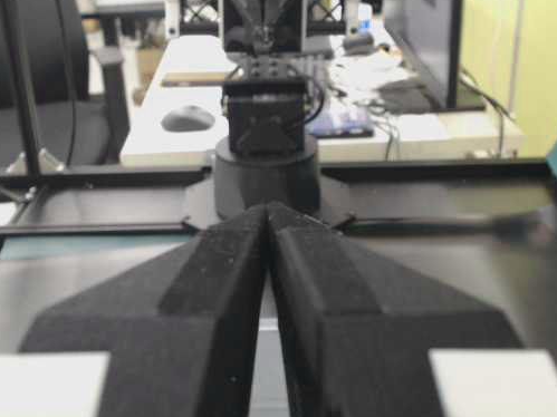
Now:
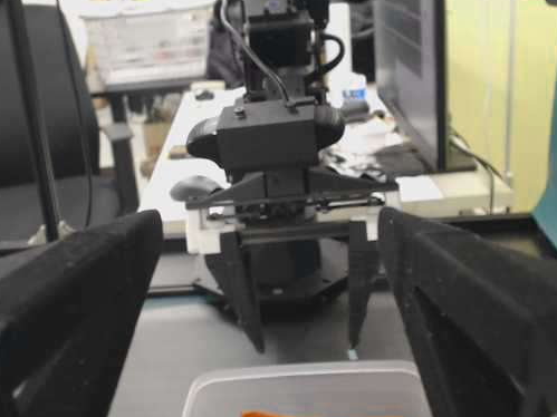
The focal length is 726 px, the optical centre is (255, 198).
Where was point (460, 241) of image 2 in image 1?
on the gripper
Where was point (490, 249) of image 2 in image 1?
on the gripper
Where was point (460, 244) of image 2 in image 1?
on the gripper
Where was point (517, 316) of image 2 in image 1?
on the gripper
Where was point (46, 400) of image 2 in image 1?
on the gripper
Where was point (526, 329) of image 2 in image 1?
on the gripper
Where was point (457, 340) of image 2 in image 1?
on the gripper
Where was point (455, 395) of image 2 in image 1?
on the gripper
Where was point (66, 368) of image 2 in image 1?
on the gripper
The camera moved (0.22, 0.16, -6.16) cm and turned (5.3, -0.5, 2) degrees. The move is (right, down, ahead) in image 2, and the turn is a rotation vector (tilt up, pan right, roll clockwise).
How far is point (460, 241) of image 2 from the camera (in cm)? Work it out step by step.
Match in image 1: it moves with the camera, so can't triangulate
Depth ≈ 12.5 cm
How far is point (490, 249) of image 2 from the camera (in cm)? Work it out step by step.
Match in image 1: it moves with the camera, so can't triangulate
Depth ≈ 11.6 cm
